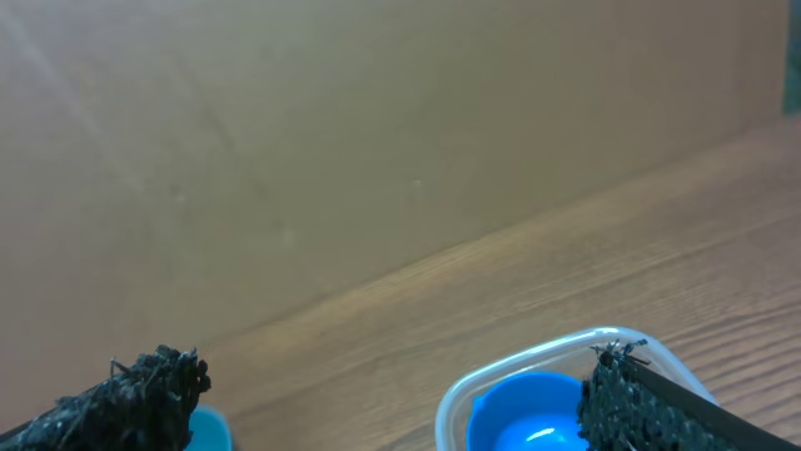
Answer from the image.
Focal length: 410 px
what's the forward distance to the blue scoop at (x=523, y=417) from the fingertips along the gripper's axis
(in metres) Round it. 0.13 m
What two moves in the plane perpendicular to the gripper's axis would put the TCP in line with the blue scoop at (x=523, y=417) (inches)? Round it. right by 4 in / down by 7 in
